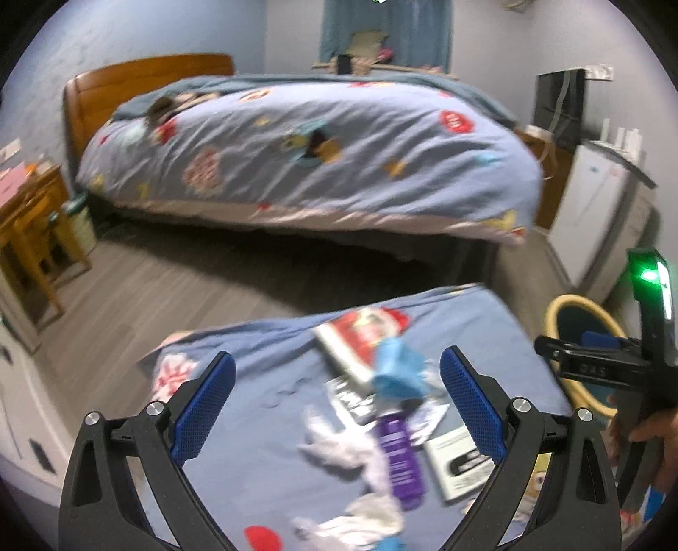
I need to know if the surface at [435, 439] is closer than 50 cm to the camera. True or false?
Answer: True
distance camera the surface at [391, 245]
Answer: About 58.5 cm
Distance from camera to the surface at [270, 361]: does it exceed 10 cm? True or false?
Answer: True
